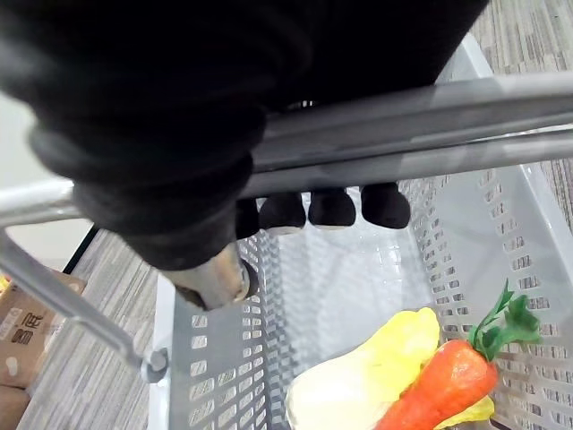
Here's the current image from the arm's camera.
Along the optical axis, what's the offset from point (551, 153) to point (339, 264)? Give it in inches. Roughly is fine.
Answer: 11 inches
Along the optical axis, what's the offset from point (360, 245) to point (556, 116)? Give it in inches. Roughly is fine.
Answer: -12 inches
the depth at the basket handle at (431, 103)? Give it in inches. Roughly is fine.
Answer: 3 inches
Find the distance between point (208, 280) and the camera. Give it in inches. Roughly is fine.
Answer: 3 inches
